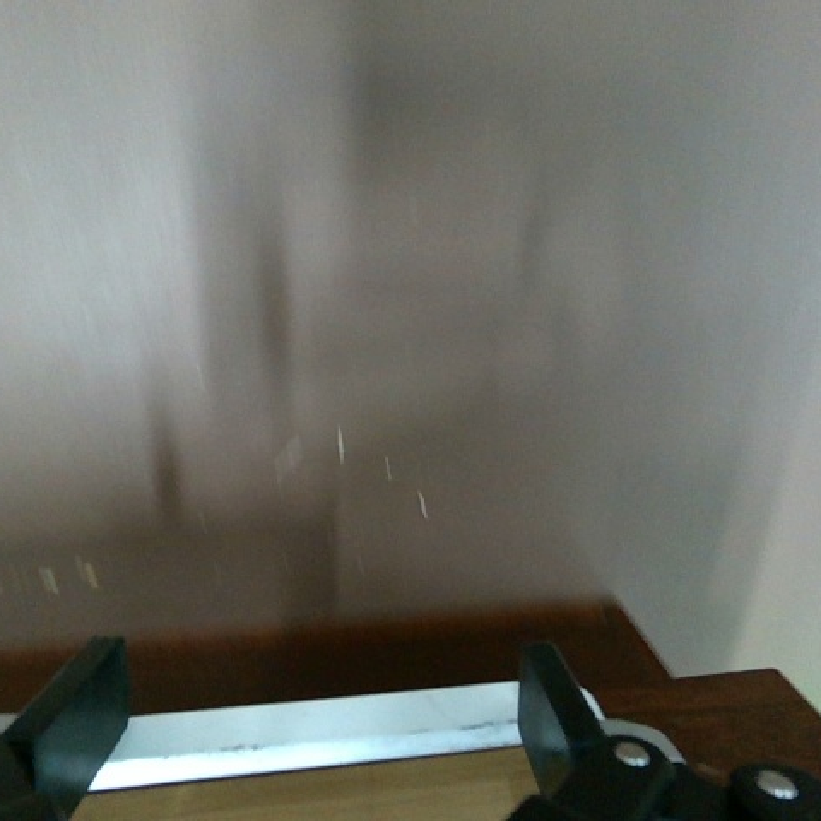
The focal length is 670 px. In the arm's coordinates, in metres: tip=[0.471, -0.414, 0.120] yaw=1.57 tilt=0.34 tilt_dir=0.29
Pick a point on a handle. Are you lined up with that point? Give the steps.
Handle: pixel (308, 736)
Spot straight below the gripper: (309, 455)
Error right in the image ≈ -0.006 m
Error up in the image ≈ -0.028 m
Image right, in the arm's axes = (cos(yaw), sin(yaw)) = (cos(1.57), sin(1.57)) = (0.001, 1.000)
Image up, in the arm's axes = (-sin(yaw), cos(yaw)) = (-1.000, 0.001)
Move = error right * image right + error up * image up = -0.006 * (0.001, 1.000) + (-0.028) * (-1.000, 0.001) = (0.028, -0.006) m
New position = tip + move = (0.471, -0.414) + (0.028, -0.006) = (0.499, -0.420) m
Distance to move = sqrt(0.028^2 + (-0.006)^2) = 0.029 m
Lined up (within 0.02 m)? 0.029 >= 0.02, so no
